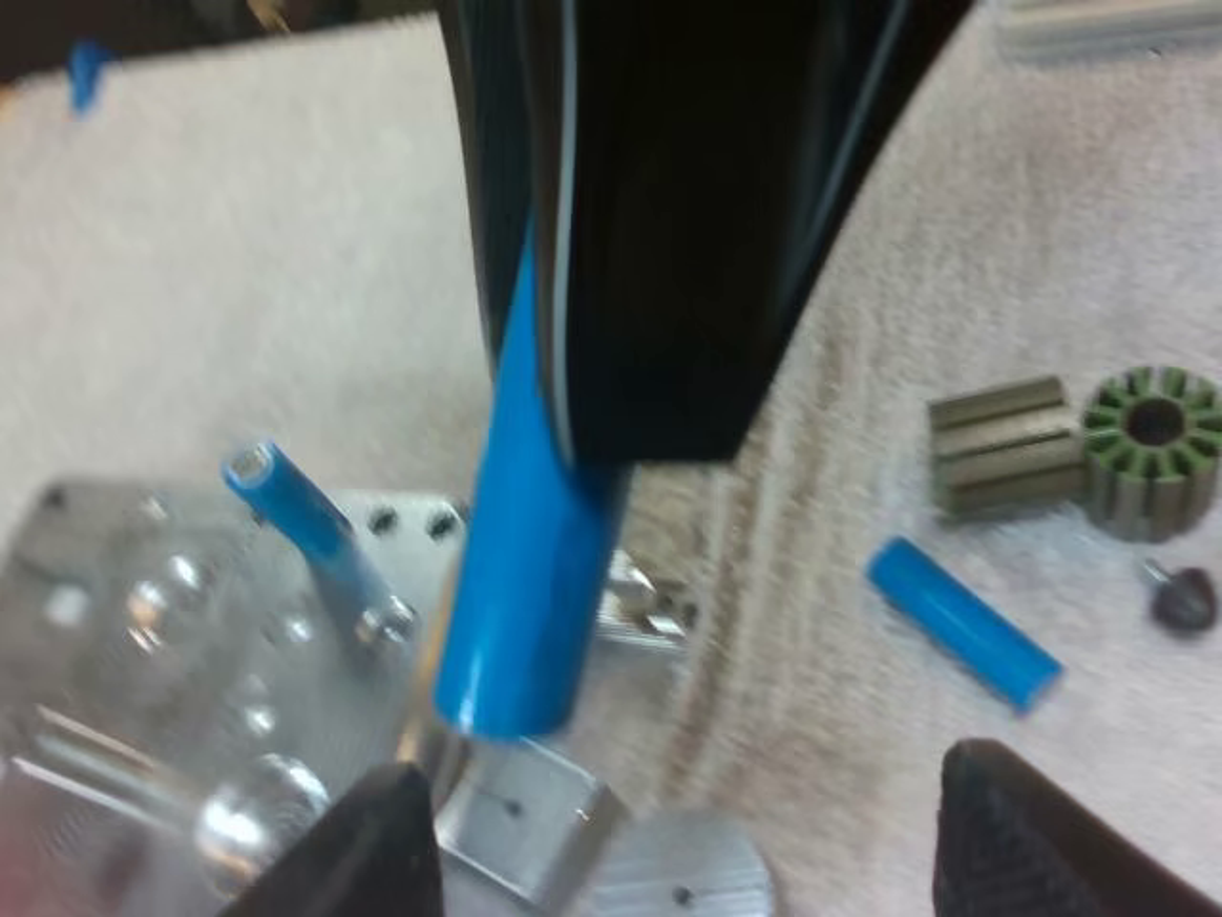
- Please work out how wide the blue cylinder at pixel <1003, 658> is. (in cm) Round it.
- 2 cm
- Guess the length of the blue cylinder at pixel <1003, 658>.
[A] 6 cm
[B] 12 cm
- A
